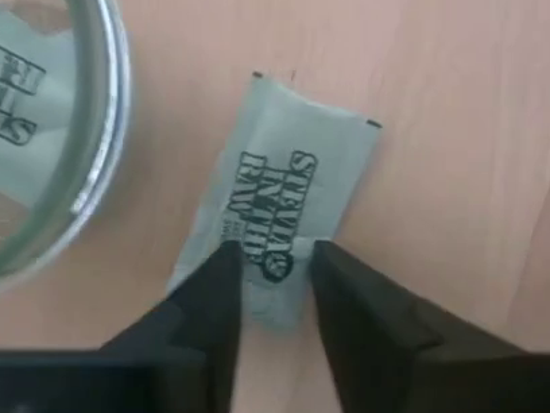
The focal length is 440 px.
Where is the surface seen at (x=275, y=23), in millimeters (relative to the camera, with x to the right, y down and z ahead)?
(0, -44, 105)

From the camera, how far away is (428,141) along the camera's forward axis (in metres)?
0.110

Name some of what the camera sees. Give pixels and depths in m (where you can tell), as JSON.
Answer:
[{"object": "Stevia packet", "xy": [274, 207], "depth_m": 0.107}, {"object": "glass cup", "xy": [89, 116]}]

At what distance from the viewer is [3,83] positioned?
7.9cm

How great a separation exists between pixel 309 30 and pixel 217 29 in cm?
2.2

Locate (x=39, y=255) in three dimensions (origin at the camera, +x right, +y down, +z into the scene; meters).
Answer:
(-0.038, 0.008, 0.068)

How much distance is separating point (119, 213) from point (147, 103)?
0.028 meters

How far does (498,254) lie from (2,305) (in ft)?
0.412

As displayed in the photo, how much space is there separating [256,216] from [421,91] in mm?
50

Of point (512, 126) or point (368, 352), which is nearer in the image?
point (368, 352)

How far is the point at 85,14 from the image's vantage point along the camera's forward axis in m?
0.065

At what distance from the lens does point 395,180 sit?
0.110 metres

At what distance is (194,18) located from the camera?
10.4cm

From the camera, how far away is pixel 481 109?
0.110 meters

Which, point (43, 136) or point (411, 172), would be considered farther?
point (411, 172)

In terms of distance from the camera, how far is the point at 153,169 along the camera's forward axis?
0.106 m

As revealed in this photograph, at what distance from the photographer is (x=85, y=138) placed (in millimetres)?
66
